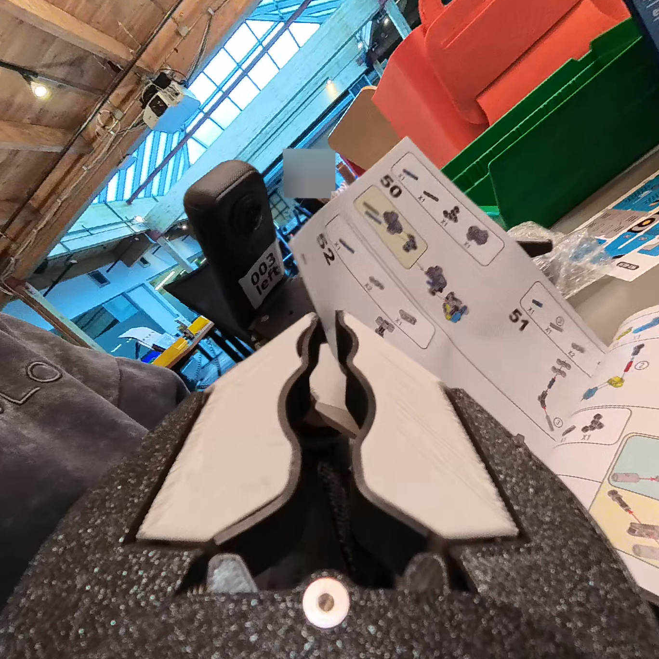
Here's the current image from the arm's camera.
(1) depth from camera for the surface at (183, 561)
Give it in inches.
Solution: Close to 2.3 inches.
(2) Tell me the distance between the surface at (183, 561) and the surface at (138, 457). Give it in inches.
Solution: Around 1.0 inches.
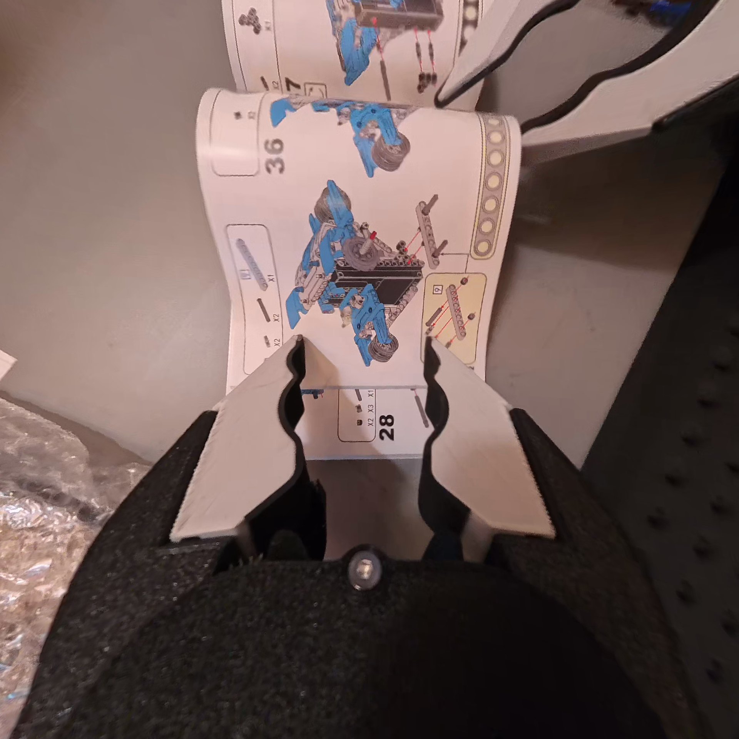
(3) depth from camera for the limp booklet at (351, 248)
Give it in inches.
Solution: Close to 5.3 inches.
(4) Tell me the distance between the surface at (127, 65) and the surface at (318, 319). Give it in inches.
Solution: Around 7.1 inches.
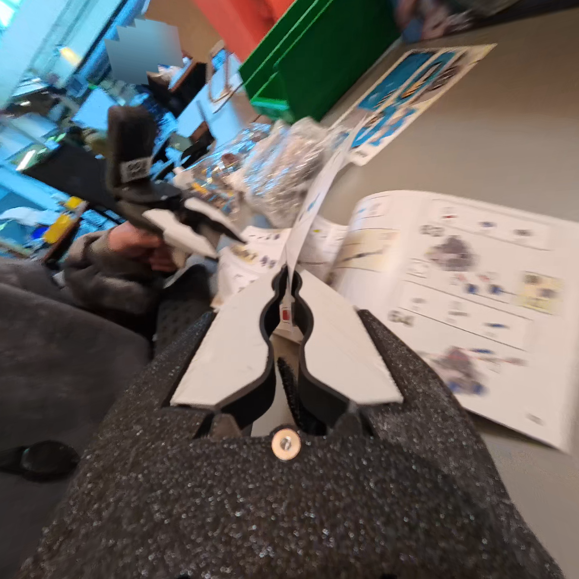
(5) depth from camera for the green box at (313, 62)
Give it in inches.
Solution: Close to 13.6 inches.
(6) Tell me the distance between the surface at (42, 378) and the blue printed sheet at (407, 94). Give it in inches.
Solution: Around 20.3 inches.
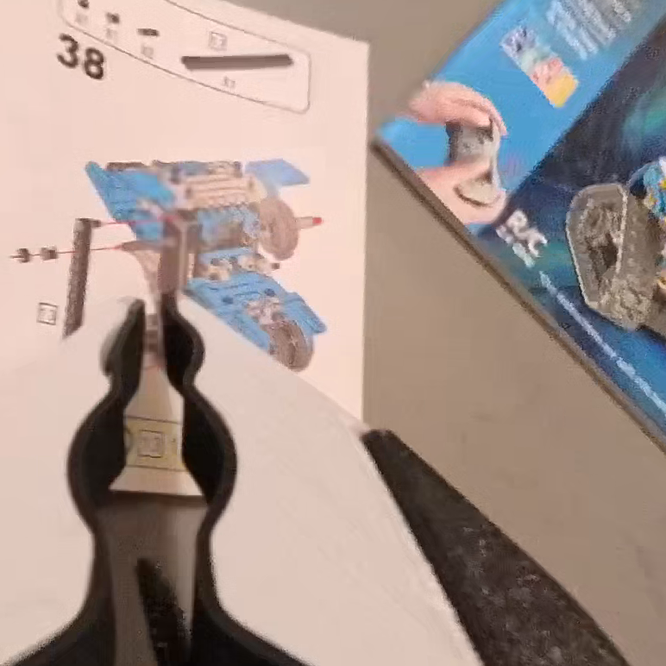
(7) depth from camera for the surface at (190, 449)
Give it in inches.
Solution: Close to 4.2 inches.
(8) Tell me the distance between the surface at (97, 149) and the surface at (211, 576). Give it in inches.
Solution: Around 5.1 inches.
